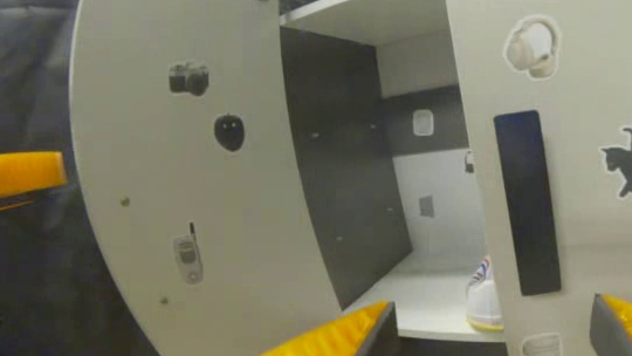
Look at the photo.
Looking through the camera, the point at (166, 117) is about 32.5 centimeters away.
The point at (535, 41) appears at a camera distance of 23.3 centimeters.
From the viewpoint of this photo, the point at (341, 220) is 52.9 centimeters away.
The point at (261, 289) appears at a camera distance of 39.1 centimeters.
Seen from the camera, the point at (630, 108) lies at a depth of 20.9 centimeters.
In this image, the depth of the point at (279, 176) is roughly 43.3 centimeters.
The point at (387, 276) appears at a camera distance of 58.9 centimeters.
